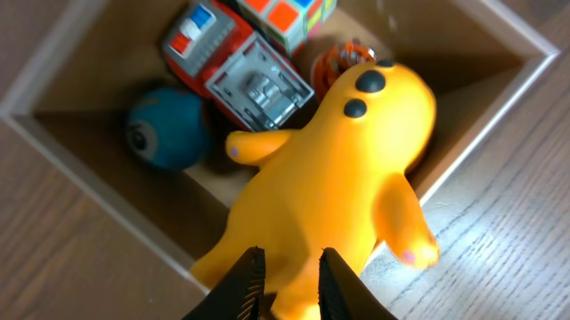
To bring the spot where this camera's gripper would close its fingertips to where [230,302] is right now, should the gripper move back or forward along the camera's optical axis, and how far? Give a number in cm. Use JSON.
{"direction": "back", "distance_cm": 3.1}

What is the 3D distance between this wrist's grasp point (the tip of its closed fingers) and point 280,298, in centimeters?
3.3

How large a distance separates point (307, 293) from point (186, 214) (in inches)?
4.05

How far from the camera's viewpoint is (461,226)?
0.23 metres

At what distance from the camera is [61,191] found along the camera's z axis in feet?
0.82

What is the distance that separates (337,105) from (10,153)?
0.960 feet

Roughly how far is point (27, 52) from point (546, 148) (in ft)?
1.41

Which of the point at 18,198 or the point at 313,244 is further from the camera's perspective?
the point at 18,198

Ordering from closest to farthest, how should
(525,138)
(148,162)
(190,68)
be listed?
(190,68), (148,162), (525,138)

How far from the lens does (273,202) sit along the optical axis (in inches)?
4.97

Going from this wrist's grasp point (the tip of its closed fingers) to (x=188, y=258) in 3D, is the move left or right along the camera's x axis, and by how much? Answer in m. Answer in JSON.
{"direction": "left", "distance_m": 0.050}

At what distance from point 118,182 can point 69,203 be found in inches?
5.32

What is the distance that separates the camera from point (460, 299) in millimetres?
233

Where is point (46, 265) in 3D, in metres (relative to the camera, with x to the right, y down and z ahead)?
(-0.215, 0.094, 0.256)

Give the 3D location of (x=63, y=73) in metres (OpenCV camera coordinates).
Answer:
(-0.116, -0.045, 0.148)

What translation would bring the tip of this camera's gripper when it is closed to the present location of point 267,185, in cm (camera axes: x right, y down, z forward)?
(-0.8, -2.3, 3.5)

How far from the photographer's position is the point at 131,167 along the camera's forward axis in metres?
0.18

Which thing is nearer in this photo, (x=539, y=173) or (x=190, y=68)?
(x=190, y=68)

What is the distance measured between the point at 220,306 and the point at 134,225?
0.342 feet

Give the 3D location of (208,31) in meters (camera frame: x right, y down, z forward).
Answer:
(-0.044, -0.072, 0.160)

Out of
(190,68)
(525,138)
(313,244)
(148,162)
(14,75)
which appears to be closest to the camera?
(313,244)

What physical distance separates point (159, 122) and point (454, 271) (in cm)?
24.9

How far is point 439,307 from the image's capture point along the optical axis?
0.23 m

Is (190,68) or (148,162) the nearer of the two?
(190,68)

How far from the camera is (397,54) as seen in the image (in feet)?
0.71

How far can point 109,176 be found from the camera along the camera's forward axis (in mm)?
159

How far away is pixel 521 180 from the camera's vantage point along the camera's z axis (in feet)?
0.73
